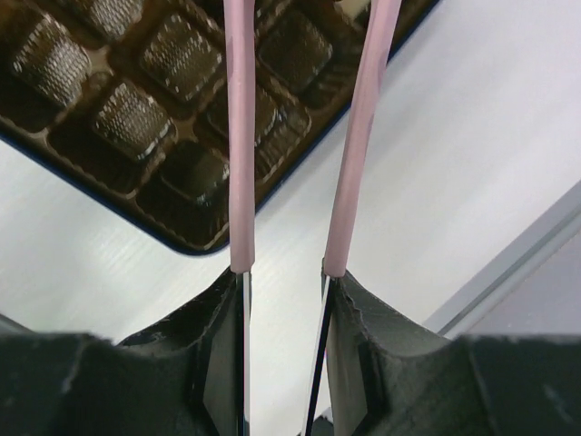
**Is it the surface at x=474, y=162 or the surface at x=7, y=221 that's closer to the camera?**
surface at x=7, y=221

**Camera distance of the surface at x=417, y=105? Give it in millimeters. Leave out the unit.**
243

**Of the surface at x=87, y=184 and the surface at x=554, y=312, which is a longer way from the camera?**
surface at x=554, y=312

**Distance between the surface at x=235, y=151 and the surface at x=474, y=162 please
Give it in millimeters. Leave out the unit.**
209

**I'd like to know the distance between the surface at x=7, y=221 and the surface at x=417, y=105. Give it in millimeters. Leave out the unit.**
250

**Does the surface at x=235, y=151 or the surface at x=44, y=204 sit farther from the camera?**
surface at x=44, y=204

